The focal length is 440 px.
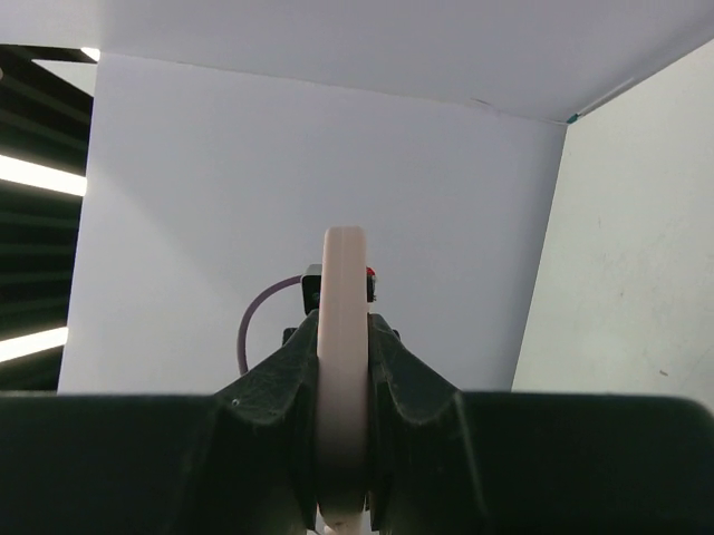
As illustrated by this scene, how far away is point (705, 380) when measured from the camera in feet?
1.24

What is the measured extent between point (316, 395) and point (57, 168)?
2650 millimetres

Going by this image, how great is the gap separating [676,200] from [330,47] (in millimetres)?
521

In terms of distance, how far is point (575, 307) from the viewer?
2.118 ft

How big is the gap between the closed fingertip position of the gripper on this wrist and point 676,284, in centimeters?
43.6

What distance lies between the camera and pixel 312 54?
2.370ft

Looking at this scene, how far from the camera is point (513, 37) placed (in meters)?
0.57

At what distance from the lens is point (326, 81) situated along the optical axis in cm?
84.2

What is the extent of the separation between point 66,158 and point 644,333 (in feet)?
8.67

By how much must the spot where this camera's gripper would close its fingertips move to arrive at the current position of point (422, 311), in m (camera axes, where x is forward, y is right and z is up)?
(0.729, 0.138, -0.072)

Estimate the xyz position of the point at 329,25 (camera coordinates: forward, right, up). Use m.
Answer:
(0.615, -0.035, 0.340)

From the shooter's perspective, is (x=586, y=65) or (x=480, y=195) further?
(x=480, y=195)

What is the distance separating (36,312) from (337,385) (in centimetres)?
270.7

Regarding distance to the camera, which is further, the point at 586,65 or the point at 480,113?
the point at 480,113

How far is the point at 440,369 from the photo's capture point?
2.895 feet

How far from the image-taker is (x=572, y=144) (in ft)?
2.51

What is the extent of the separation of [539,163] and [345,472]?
0.88m

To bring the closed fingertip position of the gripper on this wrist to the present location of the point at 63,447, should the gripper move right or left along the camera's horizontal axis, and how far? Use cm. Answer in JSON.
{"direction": "left", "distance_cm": 1.8}

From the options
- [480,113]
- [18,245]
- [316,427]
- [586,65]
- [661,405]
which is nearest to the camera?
[661,405]

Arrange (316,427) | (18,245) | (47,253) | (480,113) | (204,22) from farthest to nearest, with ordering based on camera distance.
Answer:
(47,253) → (18,245) → (480,113) → (204,22) → (316,427)

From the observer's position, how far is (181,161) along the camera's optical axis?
2.867ft

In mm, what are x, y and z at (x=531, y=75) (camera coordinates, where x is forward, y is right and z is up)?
(673, 273, 295)

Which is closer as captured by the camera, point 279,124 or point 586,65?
point 586,65

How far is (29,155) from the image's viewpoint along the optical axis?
205.7 centimetres

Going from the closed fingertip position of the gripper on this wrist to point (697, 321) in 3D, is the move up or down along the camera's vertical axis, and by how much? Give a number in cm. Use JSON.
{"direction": "down", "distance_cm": 3.3}

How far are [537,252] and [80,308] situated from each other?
3.066ft

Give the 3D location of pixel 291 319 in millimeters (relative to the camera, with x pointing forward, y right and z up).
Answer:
(882, -126, -107)
